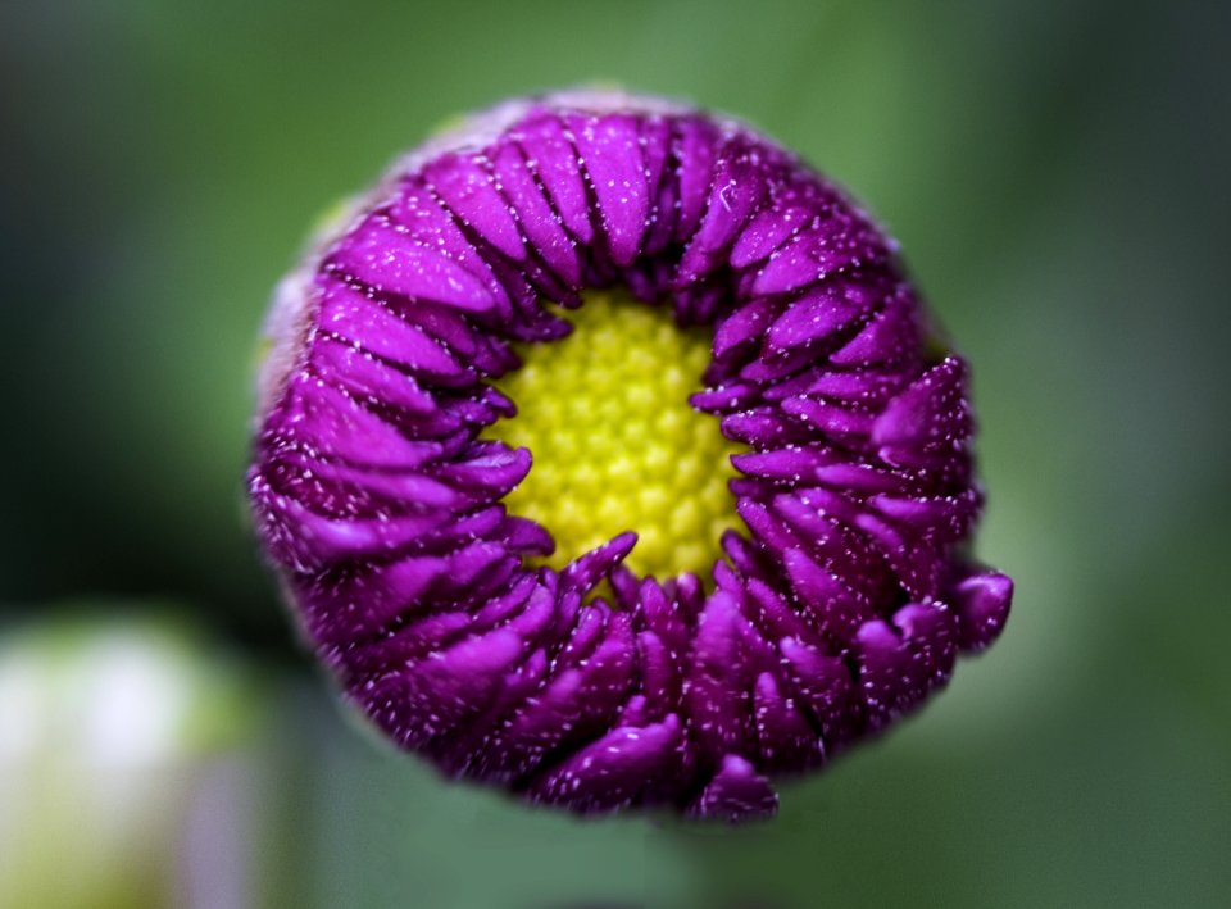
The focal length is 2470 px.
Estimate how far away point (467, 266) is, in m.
0.07
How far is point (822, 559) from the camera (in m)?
0.07
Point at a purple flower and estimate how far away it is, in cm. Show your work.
Pixel: (593, 623)
Endpoints: (316, 249), (931, 690)
Size in pixels = sqrt((931 - 316)**2 + (690 - 249)**2) = 757 px
Physical size ~ 2.0 cm
Depth = focal length * physical size / size in pixels = 2470 * 2.0 / 757 = 6.5 cm
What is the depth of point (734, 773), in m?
0.06
